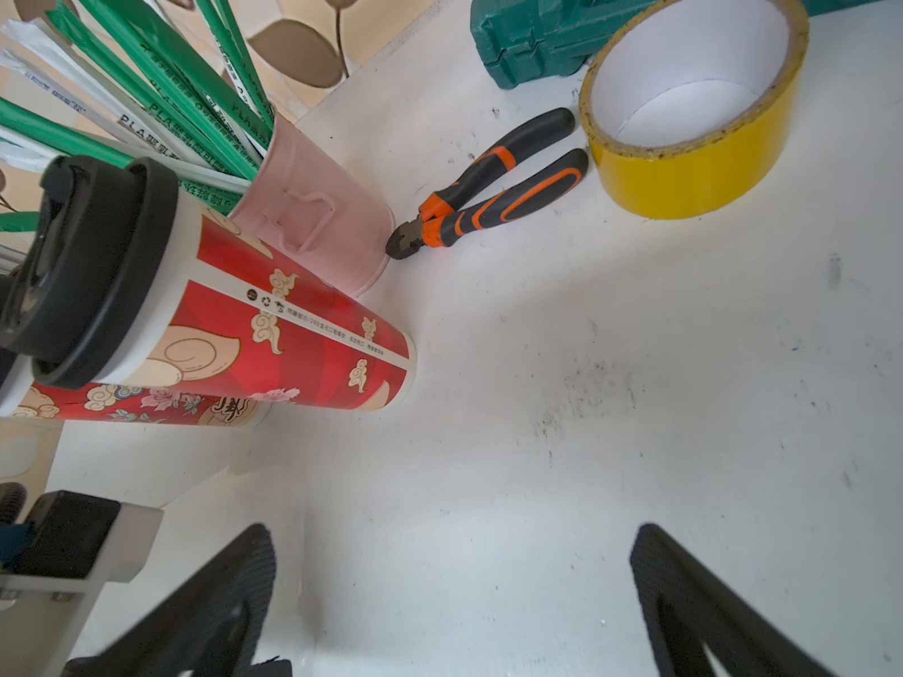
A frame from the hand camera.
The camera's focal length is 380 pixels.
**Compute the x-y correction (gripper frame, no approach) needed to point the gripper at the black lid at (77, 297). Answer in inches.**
left: 4.7 in / up: 1.7 in

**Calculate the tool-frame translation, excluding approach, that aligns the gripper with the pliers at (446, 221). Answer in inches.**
left: 0.1 in / up: 1.3 in

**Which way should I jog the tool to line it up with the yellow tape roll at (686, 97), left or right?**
right

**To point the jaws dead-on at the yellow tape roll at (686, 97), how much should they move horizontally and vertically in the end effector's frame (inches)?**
right: 5.2 in / up: 4.1 in

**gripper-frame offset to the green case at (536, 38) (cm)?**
right: 5.5 cm / up: 13.8 cm / forward: 24.0 cm

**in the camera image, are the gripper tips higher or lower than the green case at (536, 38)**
lower

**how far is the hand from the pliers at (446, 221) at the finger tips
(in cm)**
21.1 cm

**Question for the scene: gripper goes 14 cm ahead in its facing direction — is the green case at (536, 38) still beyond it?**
yep

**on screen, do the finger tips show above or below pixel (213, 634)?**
above

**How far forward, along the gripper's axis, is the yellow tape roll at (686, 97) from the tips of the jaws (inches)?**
7.2 in

